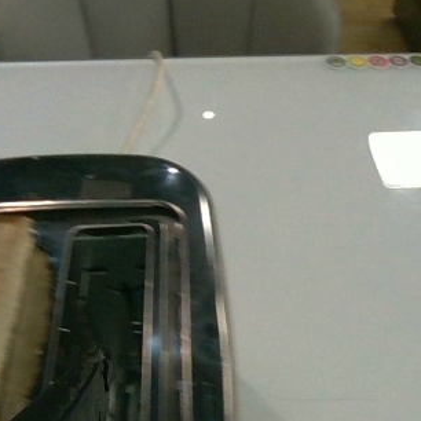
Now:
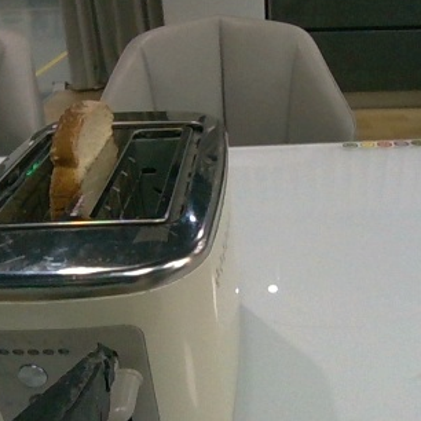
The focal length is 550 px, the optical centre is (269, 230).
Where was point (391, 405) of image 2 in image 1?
out of view
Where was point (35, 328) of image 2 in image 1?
out of view
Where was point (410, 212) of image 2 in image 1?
[416, 188]
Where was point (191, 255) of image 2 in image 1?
out of view
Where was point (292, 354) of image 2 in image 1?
out of view
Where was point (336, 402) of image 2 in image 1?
out of view
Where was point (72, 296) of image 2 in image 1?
out of view
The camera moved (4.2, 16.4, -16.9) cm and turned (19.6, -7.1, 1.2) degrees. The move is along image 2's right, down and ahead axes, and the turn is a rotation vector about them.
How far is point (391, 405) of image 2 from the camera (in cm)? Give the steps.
Same point in image 1: out of view, so can't triangulate
Depth by eye ≈ 42.6 cm
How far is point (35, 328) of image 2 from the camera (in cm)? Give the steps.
Same point in image 1: out of view, so can't triangulate
Depth by eye ≈ 25.2 cm
